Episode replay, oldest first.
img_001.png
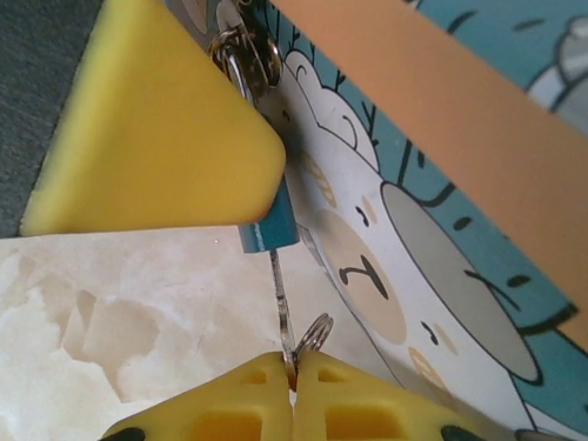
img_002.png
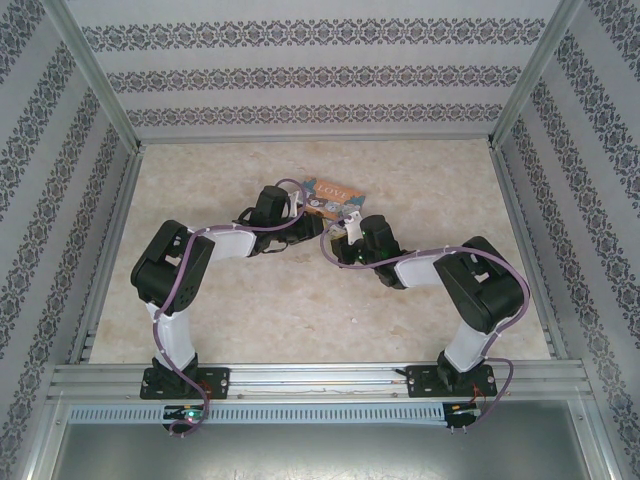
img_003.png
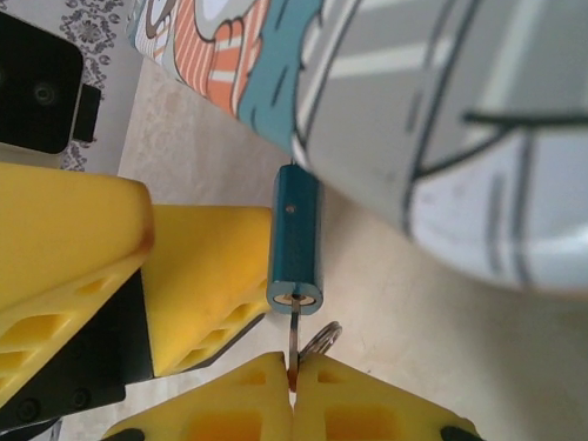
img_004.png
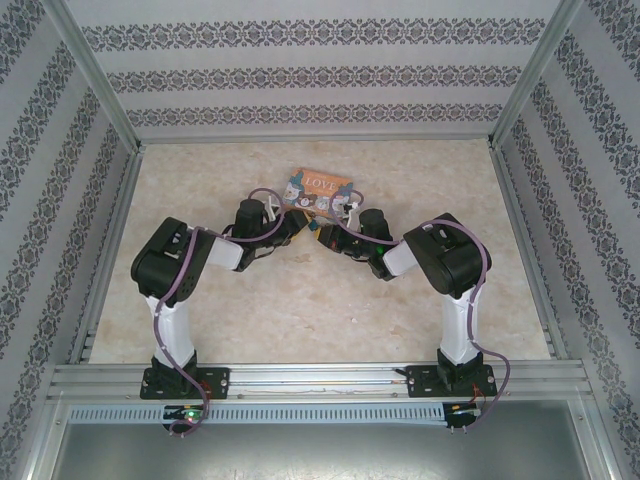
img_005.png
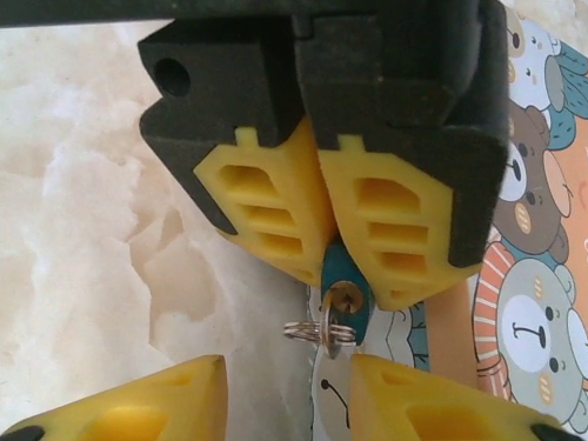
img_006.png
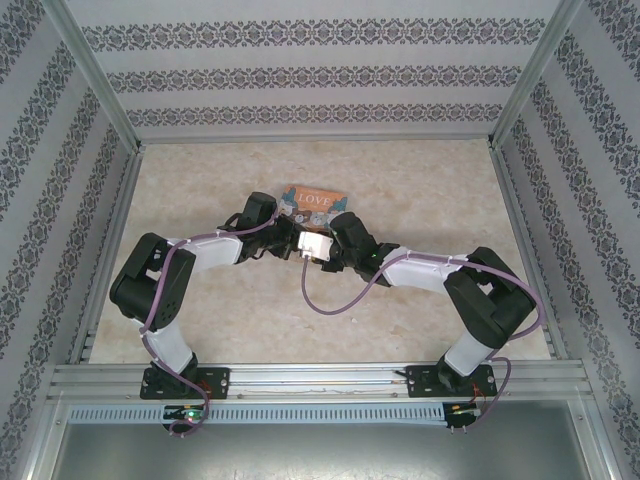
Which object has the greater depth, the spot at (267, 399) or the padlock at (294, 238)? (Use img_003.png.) the padlock at (294, 238)
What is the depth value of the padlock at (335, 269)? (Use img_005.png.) 10.0 centimeters
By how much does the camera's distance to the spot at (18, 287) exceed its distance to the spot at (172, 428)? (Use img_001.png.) 11.3 centimeters
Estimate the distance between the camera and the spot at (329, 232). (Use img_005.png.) 9.8 centimeters
